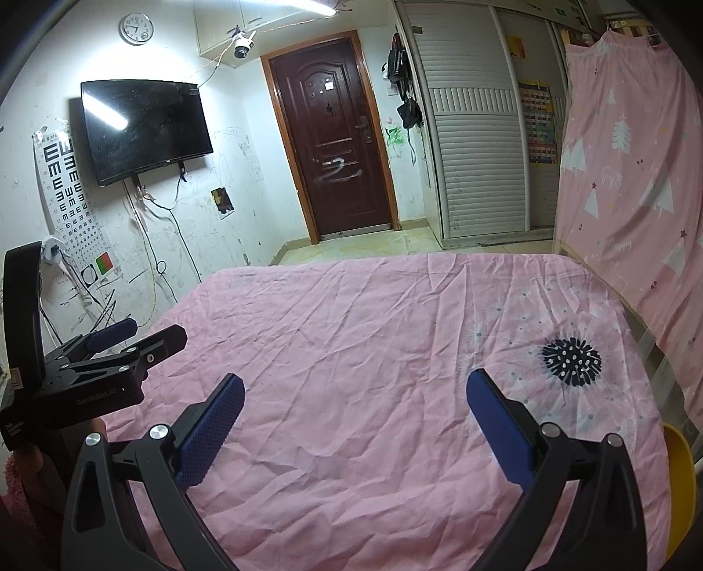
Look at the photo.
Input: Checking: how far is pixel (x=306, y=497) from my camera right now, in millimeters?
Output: 116
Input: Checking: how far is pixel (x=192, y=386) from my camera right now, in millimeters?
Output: 210
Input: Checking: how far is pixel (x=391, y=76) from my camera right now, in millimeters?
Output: 1422
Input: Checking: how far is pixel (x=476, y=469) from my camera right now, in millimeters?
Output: 110
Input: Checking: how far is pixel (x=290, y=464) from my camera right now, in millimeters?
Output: 138
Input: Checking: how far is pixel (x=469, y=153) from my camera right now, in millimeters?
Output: 1557
